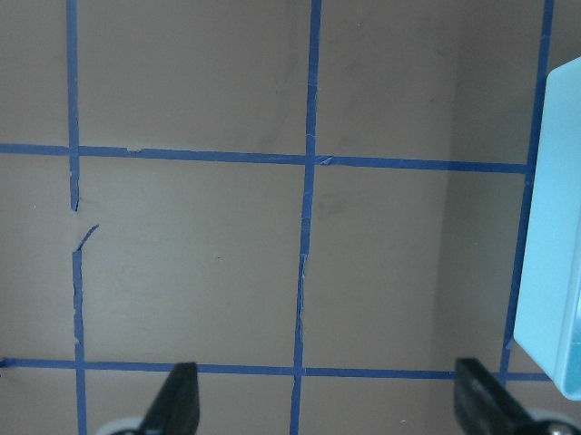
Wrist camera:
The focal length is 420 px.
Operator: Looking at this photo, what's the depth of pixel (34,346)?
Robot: ~0.469 m.
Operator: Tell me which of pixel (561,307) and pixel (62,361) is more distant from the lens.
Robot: Pixel (62,361).
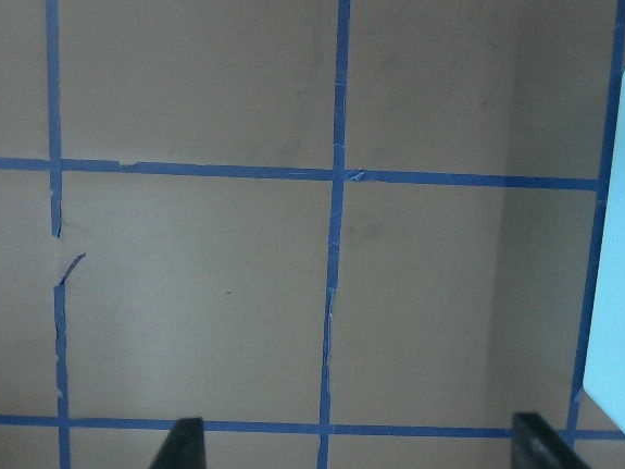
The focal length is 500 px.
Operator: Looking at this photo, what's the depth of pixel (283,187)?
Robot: ~0.444 m.
